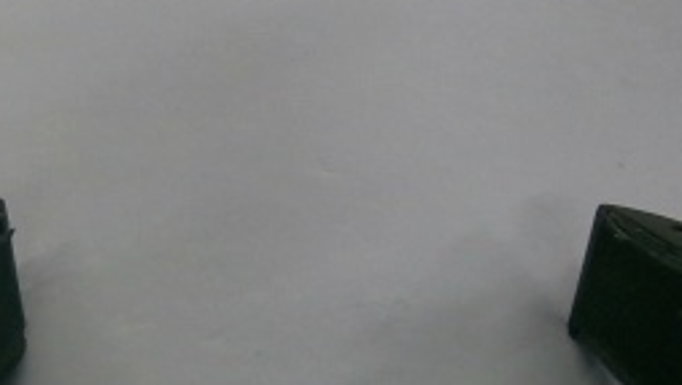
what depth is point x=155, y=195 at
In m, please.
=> 0.128 metres
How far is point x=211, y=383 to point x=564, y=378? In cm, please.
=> 7.5 centimetres
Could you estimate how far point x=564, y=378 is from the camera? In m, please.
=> 0.130 metres
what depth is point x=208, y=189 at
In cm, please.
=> 13.0 centimetres
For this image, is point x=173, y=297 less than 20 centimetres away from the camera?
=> yes
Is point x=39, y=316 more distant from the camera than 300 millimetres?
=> no
